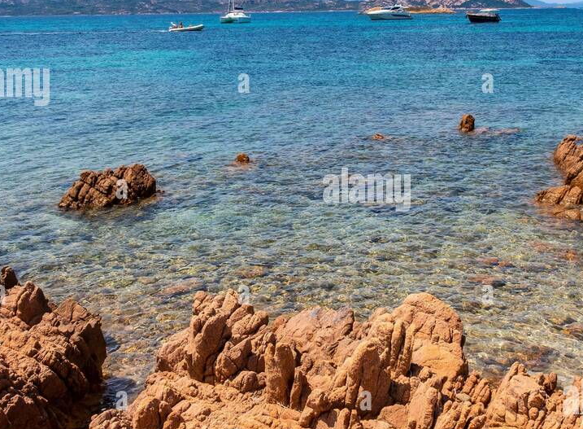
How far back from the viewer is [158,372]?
13188mm

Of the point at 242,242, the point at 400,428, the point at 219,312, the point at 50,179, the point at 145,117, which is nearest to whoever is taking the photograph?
the point at 400,428

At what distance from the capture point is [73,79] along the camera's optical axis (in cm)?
6649

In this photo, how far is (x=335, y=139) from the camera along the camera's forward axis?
36.8 metres

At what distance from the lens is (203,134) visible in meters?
39.1

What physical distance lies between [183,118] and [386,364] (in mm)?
35455

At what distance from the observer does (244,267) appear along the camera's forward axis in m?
19.7

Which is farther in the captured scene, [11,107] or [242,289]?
[11,107]

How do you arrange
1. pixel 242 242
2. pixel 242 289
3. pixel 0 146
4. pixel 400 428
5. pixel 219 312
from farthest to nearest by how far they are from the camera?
pixel 0 146
pixel 242 242
pixel 242 289
pixel 219 312
pixel 400 428

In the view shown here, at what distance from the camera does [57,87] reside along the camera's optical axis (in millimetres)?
60698

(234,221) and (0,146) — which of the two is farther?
(0,146)

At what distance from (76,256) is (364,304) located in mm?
9820

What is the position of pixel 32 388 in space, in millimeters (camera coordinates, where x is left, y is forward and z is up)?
(4662, 12186, -3178)

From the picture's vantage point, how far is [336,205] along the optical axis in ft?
82.7

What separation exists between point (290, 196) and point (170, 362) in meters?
14.1

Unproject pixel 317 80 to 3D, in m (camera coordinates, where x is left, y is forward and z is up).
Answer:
(-2.64, 62.45, 13.05)

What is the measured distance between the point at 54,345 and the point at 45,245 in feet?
31.8

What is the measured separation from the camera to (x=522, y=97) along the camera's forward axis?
48.0 metres

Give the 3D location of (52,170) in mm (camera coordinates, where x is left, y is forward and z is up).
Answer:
(11227, 31893, 2066)

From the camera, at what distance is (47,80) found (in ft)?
218

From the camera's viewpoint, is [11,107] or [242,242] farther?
[11,107]

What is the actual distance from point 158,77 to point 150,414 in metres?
59.1

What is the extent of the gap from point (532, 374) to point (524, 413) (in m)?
1.74
